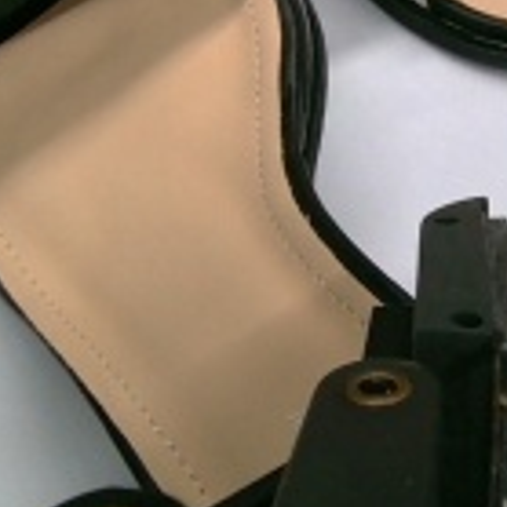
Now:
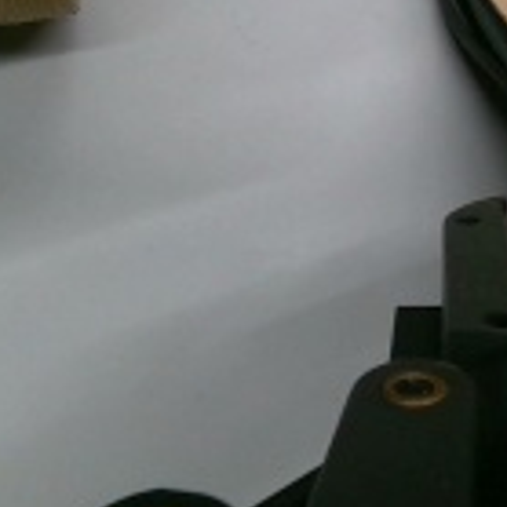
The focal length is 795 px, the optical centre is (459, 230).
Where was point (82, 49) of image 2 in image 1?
out of view
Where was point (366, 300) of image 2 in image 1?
out of view
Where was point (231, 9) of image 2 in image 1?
out of view
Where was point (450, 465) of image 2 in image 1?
on the gripper
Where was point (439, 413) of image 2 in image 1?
on the gripper
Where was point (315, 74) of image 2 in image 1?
out of view
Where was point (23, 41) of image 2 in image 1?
out of view
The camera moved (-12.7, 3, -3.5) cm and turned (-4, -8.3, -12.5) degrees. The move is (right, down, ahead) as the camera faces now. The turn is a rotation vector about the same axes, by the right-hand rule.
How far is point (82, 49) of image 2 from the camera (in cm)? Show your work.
Same point in image 1: out of view, so can't triangulate
Depth by eye ~ 15.3 cm
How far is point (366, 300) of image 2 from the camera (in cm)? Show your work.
Same point in image 1: out of view, so can't triangulate
Depth by eye ~ 14.8 cm
